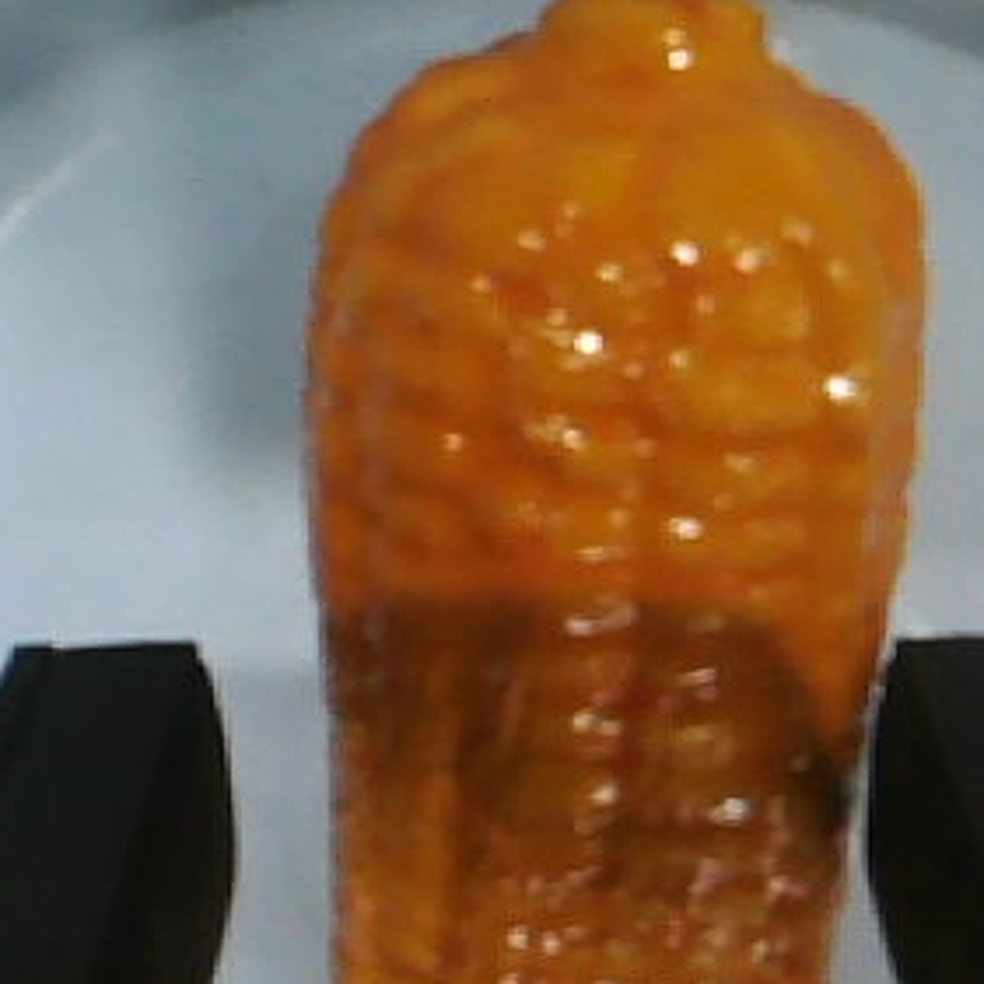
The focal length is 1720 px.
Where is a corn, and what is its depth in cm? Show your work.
Pixel: (614, 330)
Edges: (320, 579), (891, 579)
Span in pixels = 891 − 320 = 571 px
Actual span ≈ 3.8 cm
Distance from the camera = focal length × actual span ÷ span in pixels = 1720 × 3.8 ÷ 571 = 11.4 cm
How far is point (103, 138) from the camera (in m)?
0.15
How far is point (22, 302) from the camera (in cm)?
15.6
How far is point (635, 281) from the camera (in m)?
0.10
